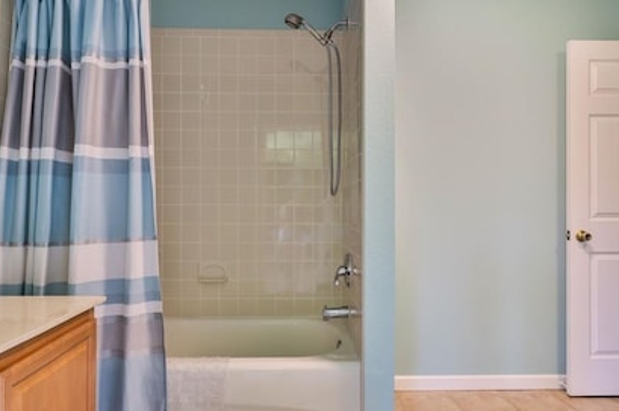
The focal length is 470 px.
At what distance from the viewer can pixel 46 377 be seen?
136 cm

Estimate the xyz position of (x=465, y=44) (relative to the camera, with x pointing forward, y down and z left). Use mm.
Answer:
(2822, -962, -930)

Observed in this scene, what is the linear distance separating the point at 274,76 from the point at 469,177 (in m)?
1.31

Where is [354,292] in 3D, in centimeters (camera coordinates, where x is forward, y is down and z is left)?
(214, 39, -20)

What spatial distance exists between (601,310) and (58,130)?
9.70 ft

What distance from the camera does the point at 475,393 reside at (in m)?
2.79

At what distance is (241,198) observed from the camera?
2.83 m

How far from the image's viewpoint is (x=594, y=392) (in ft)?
8.92

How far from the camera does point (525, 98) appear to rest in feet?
9.32

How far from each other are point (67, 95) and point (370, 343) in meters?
1.61

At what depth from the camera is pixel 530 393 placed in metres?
2.79

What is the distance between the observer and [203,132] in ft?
9.22

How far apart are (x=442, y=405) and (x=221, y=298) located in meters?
1.38

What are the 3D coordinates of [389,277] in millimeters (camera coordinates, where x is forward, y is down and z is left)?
(1918, 290, -323)

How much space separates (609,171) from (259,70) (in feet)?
6.91

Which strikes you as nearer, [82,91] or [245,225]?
[82,91]

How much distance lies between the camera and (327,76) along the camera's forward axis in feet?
9.22

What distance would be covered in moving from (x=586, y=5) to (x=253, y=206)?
2.35 m

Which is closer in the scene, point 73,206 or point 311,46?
point 73,206

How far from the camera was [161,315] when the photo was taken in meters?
2.00
